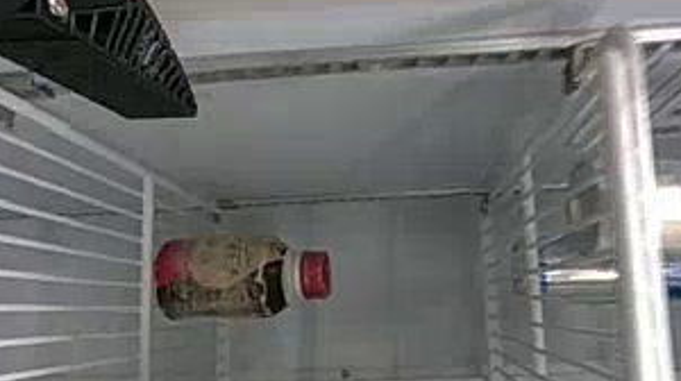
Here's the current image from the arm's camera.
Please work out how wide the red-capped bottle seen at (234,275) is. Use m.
Around 0.060 m across.
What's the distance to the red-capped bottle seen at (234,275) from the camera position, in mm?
Maybe 359 mm.
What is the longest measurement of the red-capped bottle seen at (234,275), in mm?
About 130 mm, I think.
